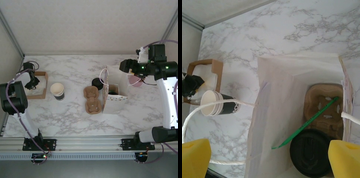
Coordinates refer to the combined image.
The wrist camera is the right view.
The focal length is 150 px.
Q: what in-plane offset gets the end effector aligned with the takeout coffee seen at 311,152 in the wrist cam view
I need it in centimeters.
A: right by 8 cm, then down by 15 cm
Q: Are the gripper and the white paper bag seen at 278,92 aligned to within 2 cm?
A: no
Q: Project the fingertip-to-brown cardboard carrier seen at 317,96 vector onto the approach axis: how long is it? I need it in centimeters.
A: around 29 cm
